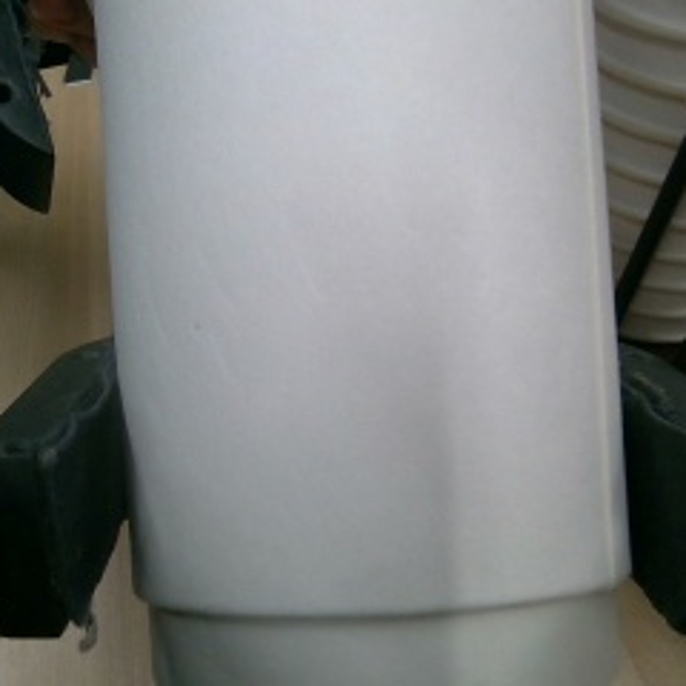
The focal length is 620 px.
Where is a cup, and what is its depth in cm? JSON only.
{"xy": [367, 312], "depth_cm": 6.5}
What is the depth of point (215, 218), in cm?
6.8
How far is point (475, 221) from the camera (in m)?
0.066
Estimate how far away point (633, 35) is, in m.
0.172
